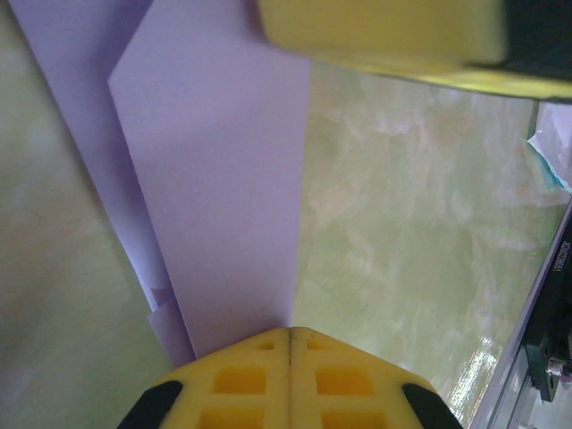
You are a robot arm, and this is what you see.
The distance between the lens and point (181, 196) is 68 mm.
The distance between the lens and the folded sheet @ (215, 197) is 71 mm.
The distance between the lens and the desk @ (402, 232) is 138 mm.
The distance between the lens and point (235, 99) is 69 mm.
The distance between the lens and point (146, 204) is 68 mm.
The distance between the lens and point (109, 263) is 68 mm.
